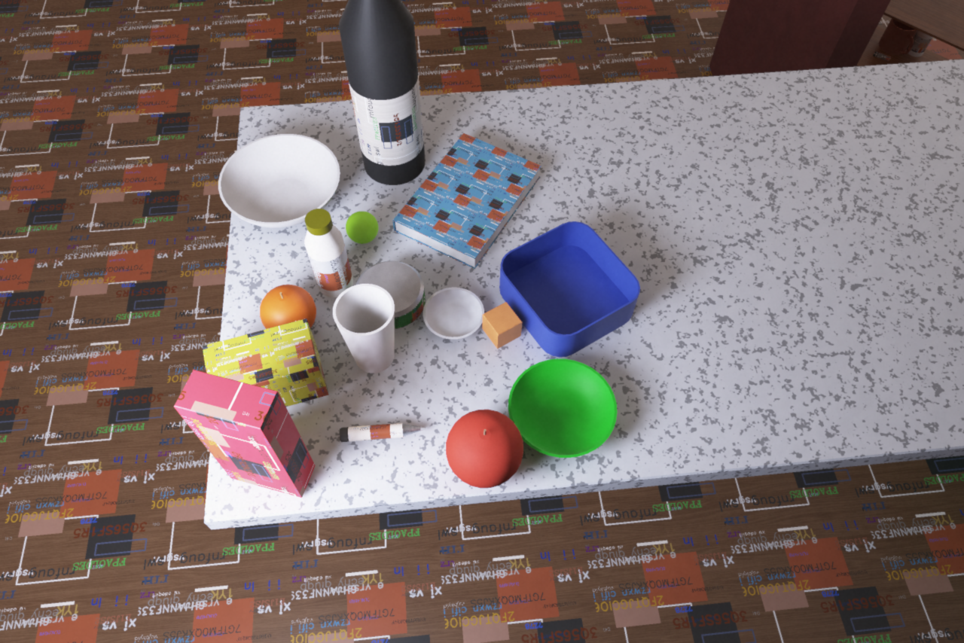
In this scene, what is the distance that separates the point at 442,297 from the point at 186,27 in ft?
6.432

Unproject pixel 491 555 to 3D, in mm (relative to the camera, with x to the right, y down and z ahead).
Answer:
(19, 483, 1579)

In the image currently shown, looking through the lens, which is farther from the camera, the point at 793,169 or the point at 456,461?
the point at 793,169

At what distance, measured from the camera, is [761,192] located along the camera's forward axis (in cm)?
106.8

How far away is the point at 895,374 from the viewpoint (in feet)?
3.015

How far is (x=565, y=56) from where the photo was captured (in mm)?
2386

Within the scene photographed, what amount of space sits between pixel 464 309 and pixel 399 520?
803 mm

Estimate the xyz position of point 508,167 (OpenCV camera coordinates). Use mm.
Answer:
(37, -214, 1059)

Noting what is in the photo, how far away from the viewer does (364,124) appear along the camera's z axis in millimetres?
986

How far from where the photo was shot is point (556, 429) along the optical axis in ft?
2.871

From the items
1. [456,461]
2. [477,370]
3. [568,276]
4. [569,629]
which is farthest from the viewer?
[569,629]

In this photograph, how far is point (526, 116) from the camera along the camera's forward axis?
1.144 m

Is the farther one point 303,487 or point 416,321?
point 416,321

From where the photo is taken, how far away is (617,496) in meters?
1.646

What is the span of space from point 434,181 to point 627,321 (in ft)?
1.065

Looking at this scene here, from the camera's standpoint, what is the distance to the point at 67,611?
59.75 inches

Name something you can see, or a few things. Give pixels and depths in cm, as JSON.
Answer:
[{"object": "bottle", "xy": [327, 254], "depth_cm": 89.6}, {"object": "box", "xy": [272, 361], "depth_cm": 84.3}]

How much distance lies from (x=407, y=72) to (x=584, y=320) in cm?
37.1
